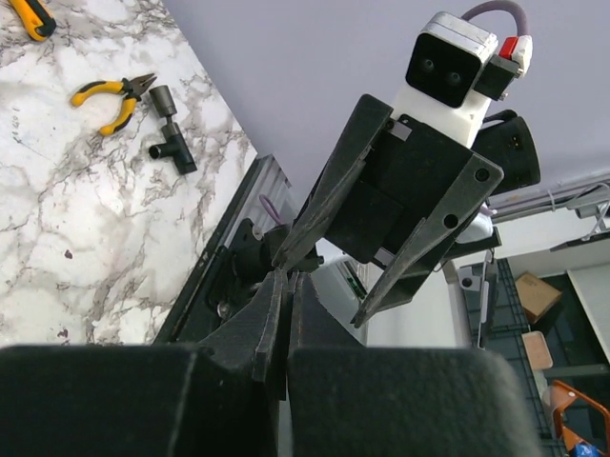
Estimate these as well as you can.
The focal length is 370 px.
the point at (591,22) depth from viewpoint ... 570 mm
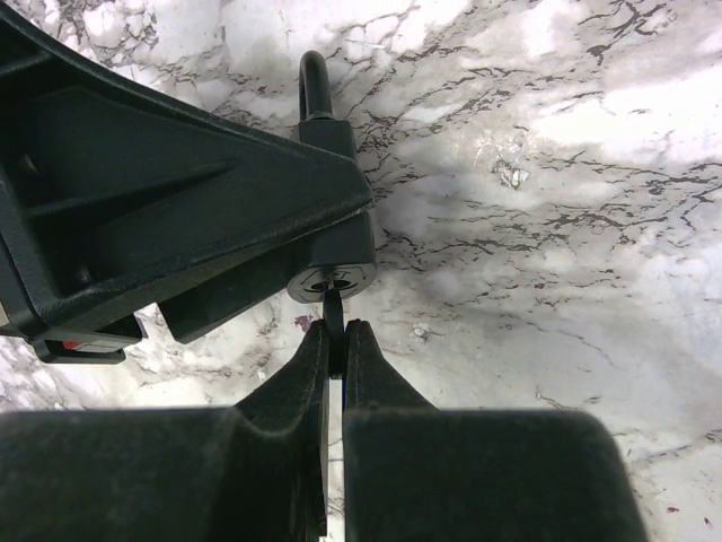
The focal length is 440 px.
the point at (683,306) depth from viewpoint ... 131 mm
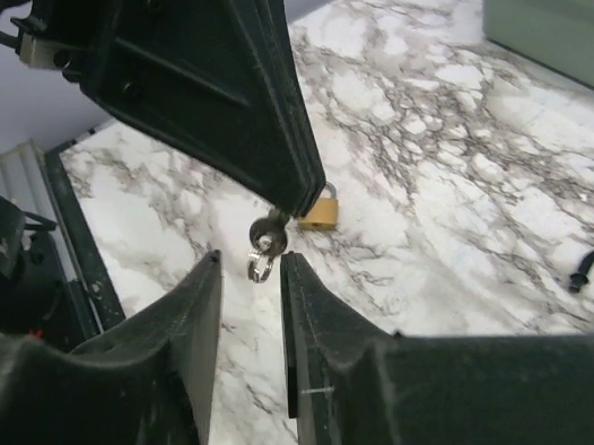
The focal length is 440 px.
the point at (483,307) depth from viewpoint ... 361 mm
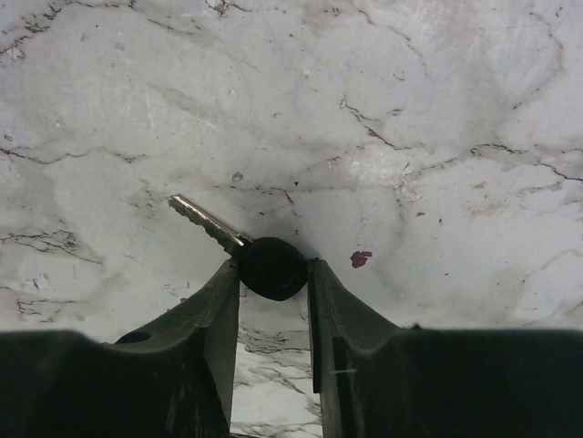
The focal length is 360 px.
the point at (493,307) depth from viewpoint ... 163 mm
